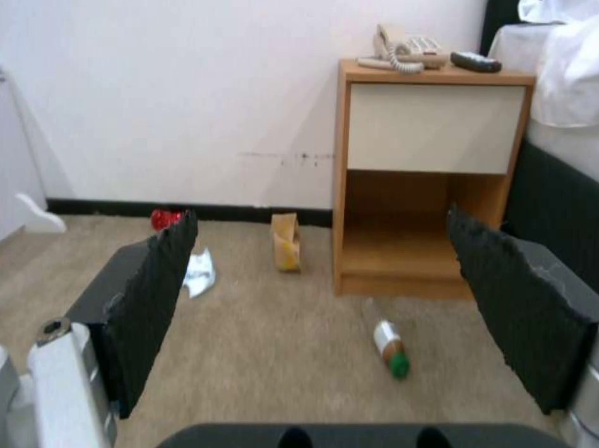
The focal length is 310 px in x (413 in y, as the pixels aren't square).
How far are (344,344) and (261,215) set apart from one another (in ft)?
1.698

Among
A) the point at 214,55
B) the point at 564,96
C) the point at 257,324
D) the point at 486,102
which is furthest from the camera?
the point at 214,55

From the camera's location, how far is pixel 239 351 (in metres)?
0.687

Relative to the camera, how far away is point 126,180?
1103 millimetres

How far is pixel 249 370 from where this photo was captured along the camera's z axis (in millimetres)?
651

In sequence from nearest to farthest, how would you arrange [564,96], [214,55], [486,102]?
[564,96]
[486,102]
[214,55]

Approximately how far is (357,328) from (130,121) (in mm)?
888

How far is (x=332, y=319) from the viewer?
76.6 cm

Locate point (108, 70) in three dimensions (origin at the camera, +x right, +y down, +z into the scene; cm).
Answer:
(-61.0, -36.7, 97.1)

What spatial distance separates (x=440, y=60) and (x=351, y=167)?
250mm

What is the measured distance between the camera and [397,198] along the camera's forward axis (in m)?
1.031

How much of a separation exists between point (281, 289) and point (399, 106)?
463mm

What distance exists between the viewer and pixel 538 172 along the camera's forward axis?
0.633 metres

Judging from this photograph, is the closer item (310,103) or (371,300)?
(371,300)

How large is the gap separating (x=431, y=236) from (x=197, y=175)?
2.587 feet

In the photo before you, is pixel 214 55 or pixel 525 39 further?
pixel 214 55

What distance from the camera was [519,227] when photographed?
2.263ft

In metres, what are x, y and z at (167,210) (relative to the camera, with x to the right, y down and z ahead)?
(-0.484, -0.036, 1.122)

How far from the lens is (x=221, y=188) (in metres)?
1.090

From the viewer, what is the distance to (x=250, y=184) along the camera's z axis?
1077 mm

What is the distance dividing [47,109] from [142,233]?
0.442 meters

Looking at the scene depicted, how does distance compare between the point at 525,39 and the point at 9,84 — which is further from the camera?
the point at 9,84

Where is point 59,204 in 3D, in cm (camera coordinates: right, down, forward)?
(-90.4, -5.5, 114.3)
